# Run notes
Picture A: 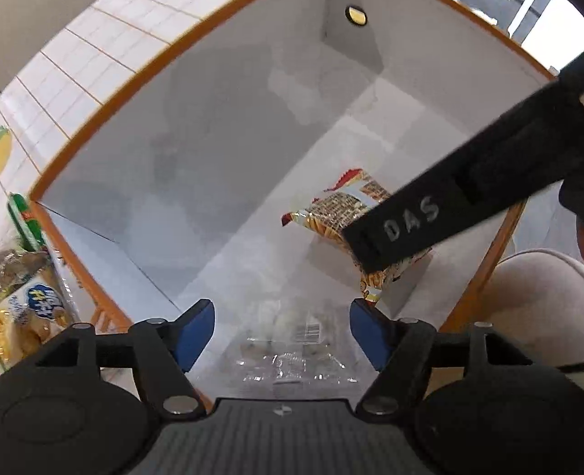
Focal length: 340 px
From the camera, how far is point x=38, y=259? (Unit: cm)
Estimated at 22.8 cm.
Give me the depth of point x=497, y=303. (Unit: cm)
The camera is 18.1 cm from point x=497, y=303.
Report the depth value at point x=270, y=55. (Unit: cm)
Close to 25.3 cm.
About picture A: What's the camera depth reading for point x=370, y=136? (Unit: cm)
Maybe 27.5 cm.
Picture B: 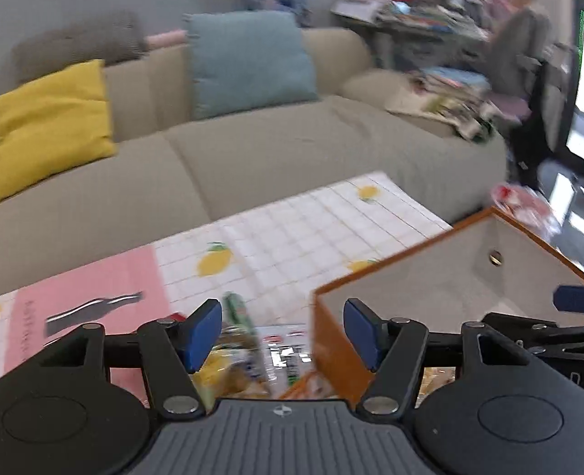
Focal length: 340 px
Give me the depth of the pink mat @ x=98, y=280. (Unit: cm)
48.9 cm from the camera.
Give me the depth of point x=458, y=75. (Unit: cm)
I'd say 99.9 cm.
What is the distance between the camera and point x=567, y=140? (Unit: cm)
The camera is 152.9 cm from point x=567, y=140.
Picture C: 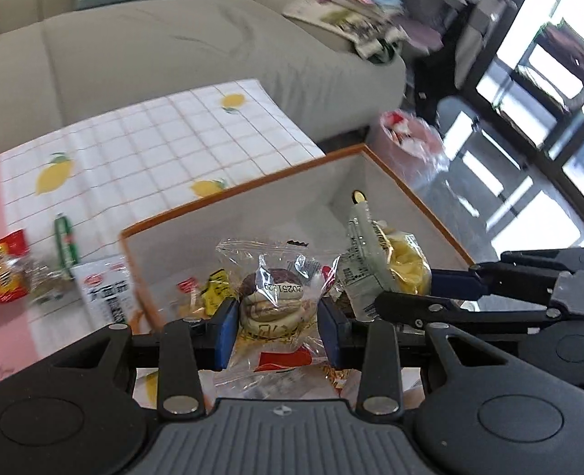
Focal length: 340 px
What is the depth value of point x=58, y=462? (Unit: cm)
The camera is 3.7 cm from point x=58, y=462.
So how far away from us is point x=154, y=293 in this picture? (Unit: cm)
It's 32.4 cm away.
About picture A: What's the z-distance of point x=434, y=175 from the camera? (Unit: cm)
Its depth is about 8.5 cm.
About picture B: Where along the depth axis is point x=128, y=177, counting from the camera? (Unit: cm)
Estimated at 75.6 cm.
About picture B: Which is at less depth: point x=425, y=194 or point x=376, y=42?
Point x=425, y=194, I think.
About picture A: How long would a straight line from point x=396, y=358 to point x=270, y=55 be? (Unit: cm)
Close to 25.5 cm.
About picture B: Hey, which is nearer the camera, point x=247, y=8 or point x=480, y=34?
I'd say point x=480, y=34.
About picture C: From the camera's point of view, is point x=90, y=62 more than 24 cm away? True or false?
true
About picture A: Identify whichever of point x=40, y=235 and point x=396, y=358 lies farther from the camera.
It's point x=40, y=235.
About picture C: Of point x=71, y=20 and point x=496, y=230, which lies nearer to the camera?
Point x=71, y=20, it seems.
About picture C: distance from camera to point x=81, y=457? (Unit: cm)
Estimated at 4.0 cm.
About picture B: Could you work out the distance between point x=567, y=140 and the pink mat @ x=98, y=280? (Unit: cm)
Around 238.3 cm.
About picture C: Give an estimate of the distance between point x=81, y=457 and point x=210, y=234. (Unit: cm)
Close to 29.2 cm.
